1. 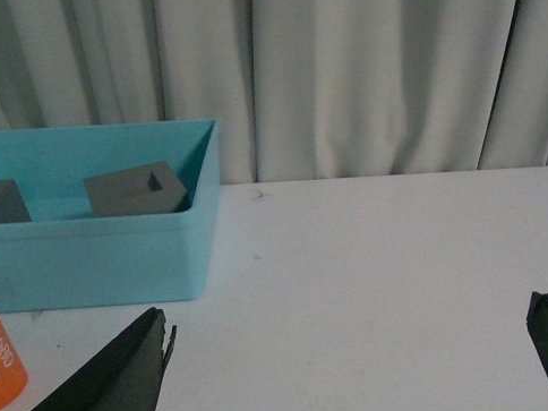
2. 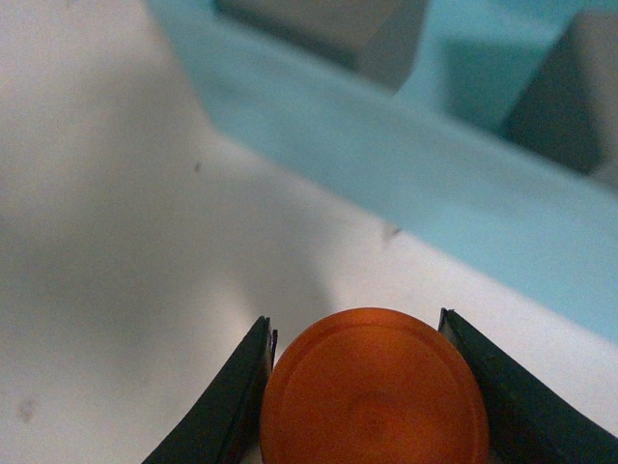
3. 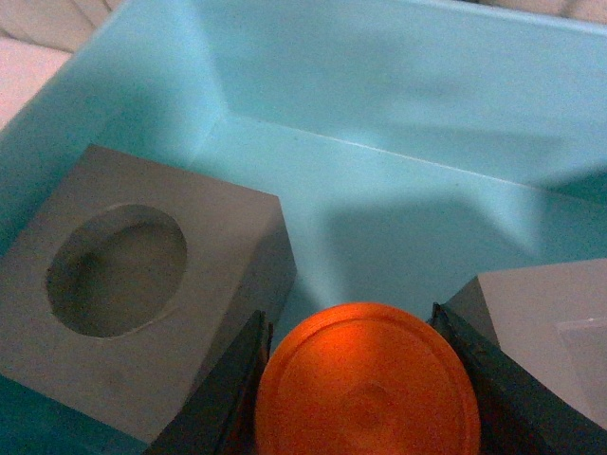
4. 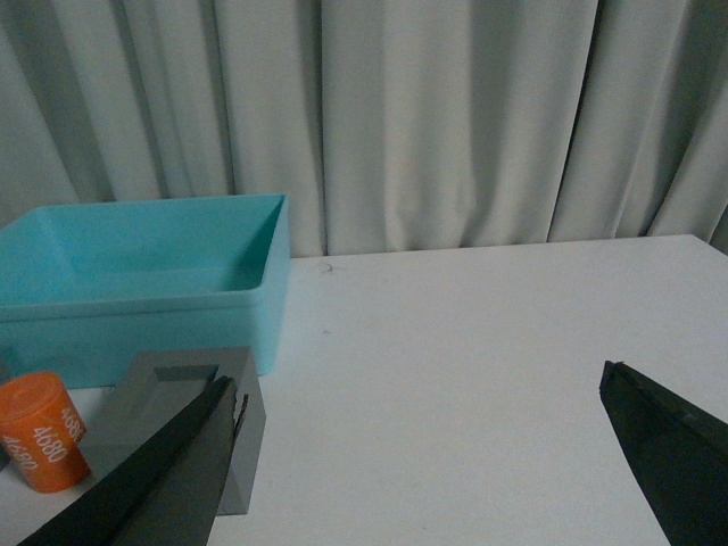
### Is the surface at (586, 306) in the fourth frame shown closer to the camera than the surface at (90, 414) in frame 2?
no

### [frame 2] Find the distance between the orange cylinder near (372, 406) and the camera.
74 mm

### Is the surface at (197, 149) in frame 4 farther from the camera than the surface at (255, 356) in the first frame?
yes

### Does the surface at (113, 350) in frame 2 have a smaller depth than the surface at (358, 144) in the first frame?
yes

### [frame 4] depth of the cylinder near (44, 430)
308 mm

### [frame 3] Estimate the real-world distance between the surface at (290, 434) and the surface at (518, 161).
211 mm

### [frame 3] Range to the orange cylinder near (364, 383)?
78 mm

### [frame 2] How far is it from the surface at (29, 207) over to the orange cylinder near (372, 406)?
277 mm

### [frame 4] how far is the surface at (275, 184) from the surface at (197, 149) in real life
102 mm

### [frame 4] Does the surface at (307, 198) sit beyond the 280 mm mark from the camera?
yes

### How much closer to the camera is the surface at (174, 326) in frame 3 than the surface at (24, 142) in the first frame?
459 mm

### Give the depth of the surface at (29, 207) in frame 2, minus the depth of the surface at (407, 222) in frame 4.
-382 mm

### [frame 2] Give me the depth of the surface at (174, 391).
202 mm

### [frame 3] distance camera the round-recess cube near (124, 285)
141 mm

